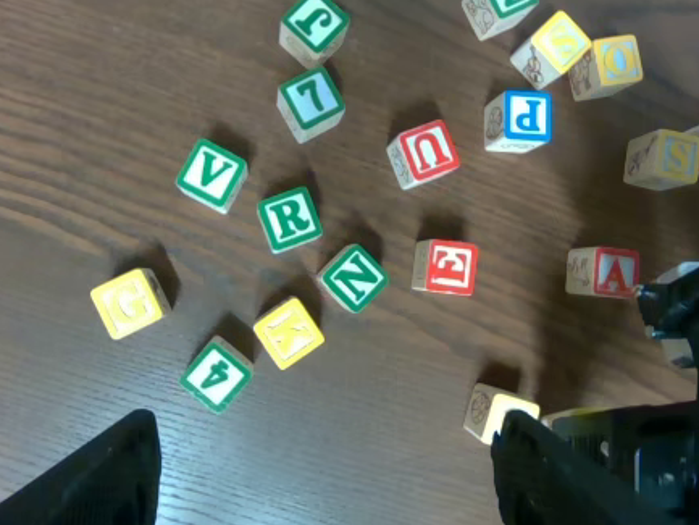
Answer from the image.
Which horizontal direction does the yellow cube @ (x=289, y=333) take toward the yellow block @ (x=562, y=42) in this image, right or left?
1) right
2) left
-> 1)
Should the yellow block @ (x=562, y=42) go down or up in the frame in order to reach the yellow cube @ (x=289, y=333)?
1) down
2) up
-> 1)
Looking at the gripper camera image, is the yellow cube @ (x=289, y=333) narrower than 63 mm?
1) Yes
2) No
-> 1)
